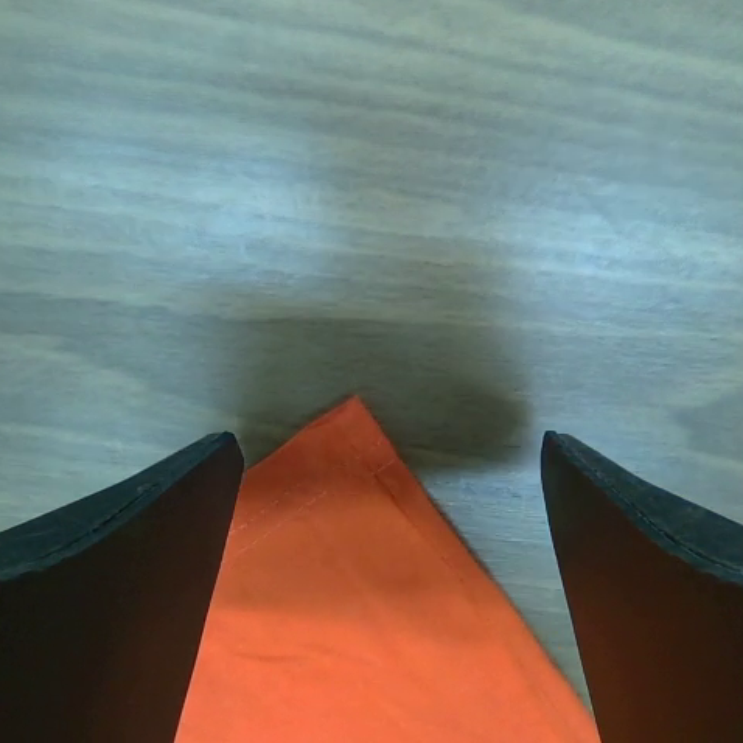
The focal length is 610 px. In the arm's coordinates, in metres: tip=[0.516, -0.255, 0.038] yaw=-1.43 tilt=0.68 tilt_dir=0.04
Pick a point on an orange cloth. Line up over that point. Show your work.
Orange cloth: at (358, 627)
Going straight down, the gripper lands at: (387, 432)
Error right in the picture ~ -0.009 m
Error up in the picture ~ -0.059 m
Picture right, in the arm's axes = (cos(yaw), sin(yaw)) = (cos(-1.43), sin(-1.43)) = (0.140, -0.990)
Picture up, in the arm's axes = (-sin(yaw), cos(yaw)) = (0.990, 0.140)
Move = error right * picture right + error up * picture up = -0.009 * (0.140, -0.990) + (-0.059) * (0.990, 0.140) = (-0.060, 0.001) m
Goal = tip + move = (0.516, -0.255) + (-0.060, 0.001) = (0.456, -0.254) m
Distance to move = sqrt((-0.060)**2 + 0.001**2) = 0.060 m
Lined up already (within 0.02 m)? 0.060 >= 0.02, so no
